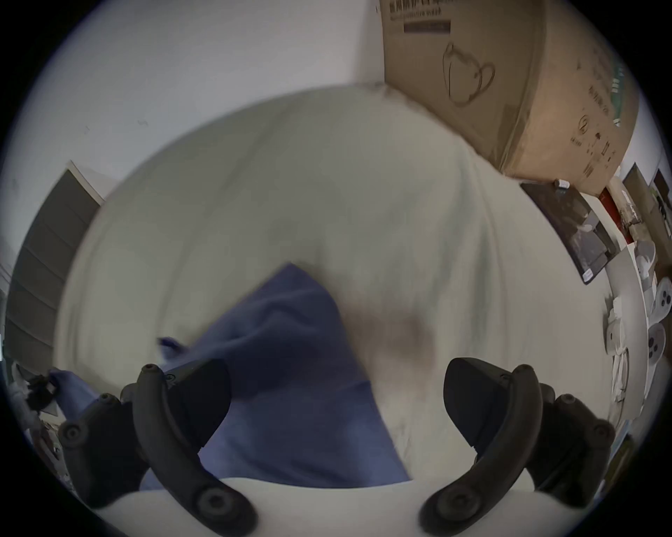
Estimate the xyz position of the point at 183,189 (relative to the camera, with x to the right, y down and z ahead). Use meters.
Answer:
(-0.186, -0.097, 0.184)

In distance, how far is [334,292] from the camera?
4.07 inches

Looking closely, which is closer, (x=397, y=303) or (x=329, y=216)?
(x=397, y=303)

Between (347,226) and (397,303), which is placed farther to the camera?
(347,226)

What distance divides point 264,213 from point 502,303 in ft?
0.557

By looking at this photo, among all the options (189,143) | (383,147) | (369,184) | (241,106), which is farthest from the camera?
(241,106)

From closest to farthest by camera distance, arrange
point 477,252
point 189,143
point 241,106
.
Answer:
point 477,252
point 189,143
point 241,106

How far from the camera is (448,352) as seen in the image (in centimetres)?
8.1

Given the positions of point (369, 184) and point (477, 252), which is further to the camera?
point (369, 184)

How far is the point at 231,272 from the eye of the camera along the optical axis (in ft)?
0.380

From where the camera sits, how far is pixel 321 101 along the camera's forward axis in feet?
0.888

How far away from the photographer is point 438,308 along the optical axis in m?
0.093

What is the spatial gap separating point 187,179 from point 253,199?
148 millimetres

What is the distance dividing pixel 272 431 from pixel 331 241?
10.7cm

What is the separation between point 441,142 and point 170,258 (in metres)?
0.291

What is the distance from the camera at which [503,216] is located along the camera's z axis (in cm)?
11.7

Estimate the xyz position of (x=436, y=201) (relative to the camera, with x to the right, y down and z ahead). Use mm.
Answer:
(73, -49, 128)

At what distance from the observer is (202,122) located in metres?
0.374

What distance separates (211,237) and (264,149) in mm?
127

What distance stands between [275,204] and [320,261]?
65mm

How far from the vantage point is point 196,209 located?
156mm

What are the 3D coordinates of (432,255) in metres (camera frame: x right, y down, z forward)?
(0.056, -0.008, 0.108)

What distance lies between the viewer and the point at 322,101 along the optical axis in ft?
0.887
